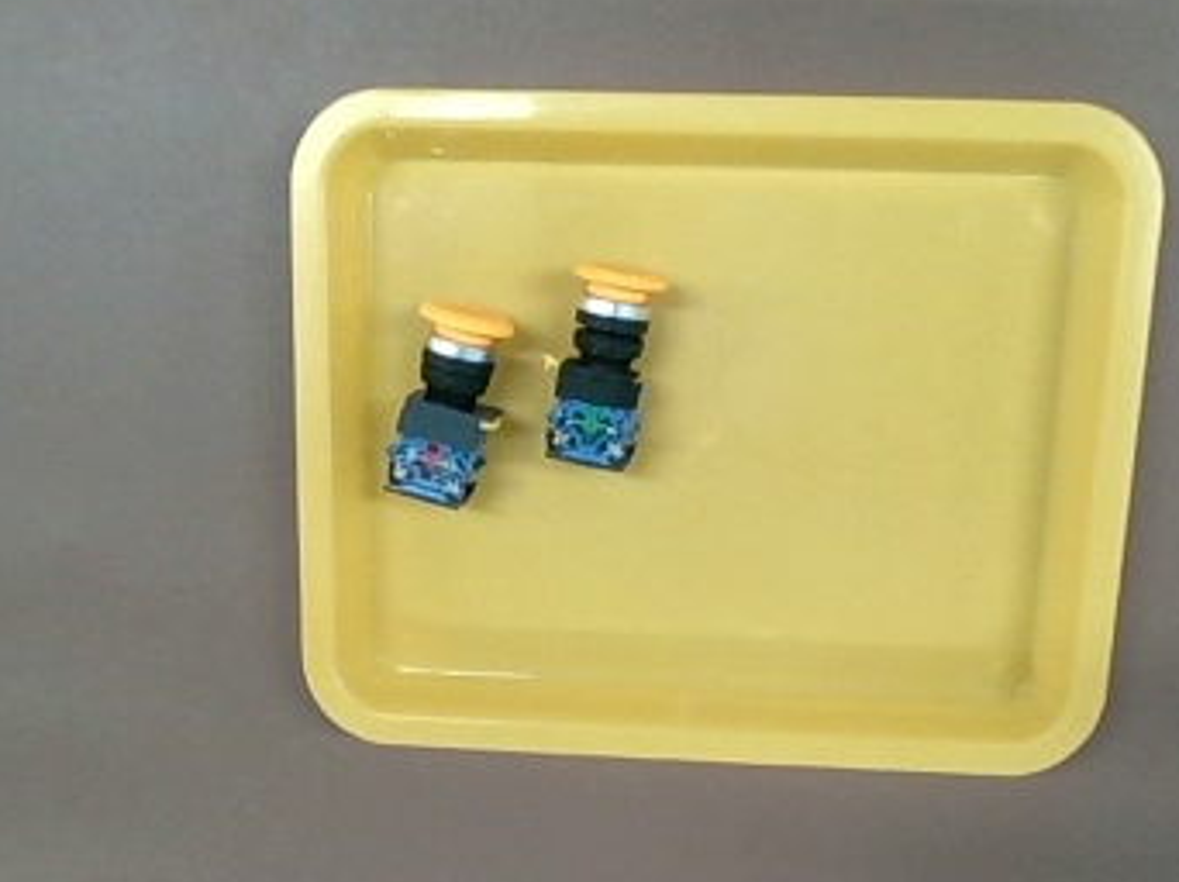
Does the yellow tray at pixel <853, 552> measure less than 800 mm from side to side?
yes
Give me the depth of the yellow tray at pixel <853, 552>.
0.566 m
